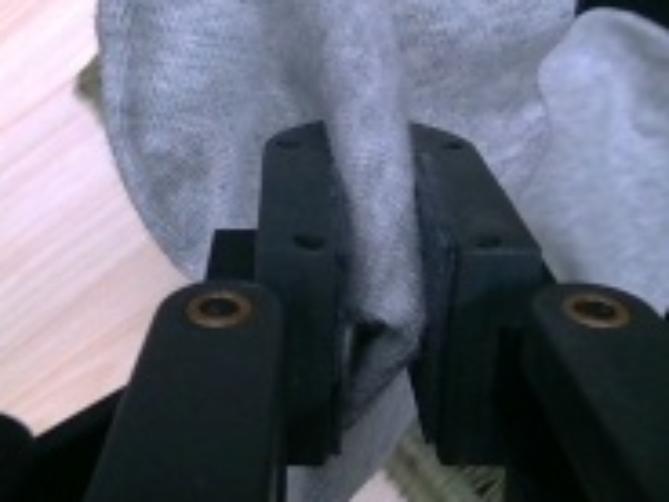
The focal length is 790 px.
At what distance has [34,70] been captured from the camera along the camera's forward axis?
33.8 centimetres

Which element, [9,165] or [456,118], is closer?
[456,118]

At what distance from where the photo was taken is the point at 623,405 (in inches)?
2.53

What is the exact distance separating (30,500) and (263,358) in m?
0.021

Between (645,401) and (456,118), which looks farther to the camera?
(456,118)

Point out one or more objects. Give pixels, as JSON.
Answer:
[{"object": "grey sock", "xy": [321, 45]}]

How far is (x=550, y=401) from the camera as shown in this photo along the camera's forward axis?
0.236ft

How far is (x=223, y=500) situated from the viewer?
0.180 feet

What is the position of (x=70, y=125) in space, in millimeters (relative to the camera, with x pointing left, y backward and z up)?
(115, -337, 55)

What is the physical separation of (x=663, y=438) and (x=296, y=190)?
50 mm

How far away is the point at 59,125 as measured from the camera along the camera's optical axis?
1.106ft

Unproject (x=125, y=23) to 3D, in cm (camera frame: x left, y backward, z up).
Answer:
(3.6, -13.1, 3.9)

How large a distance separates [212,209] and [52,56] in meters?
0.229

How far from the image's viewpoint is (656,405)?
6.4cm

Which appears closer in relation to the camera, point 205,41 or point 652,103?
point 205,41

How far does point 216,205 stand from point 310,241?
0.064 m

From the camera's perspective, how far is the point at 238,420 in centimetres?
6.2

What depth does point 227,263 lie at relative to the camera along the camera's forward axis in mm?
93
